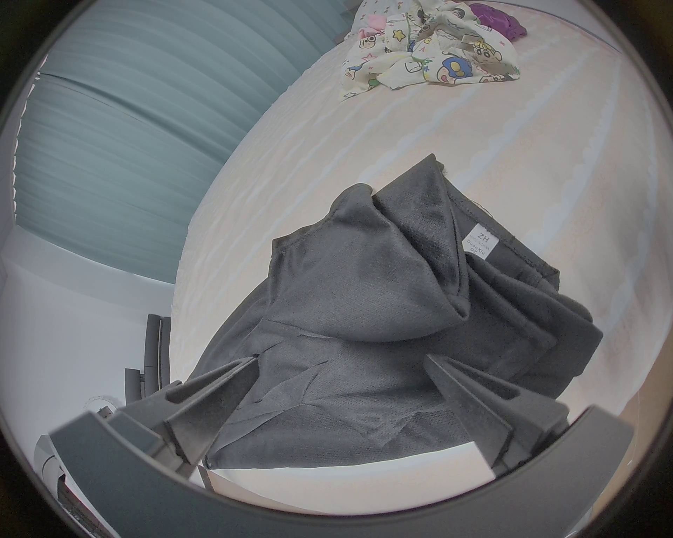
Q: Is the spot at pixel (291, 402) nearer the camera than the spot at pixel (197, 316), or is it the reverse?
A: The spot at pixel (291, 402)
Q: Do you think the spot at pixel (342, 399) or the spot at pixel (322, 104) is closer to the camera?
A: The spot at pixel (342, 399)
Q: depth check: the spot at pixel (288, 129) vs the spot at pixel (383, 181), which is farther
A: The spot at pixel (288, 129)
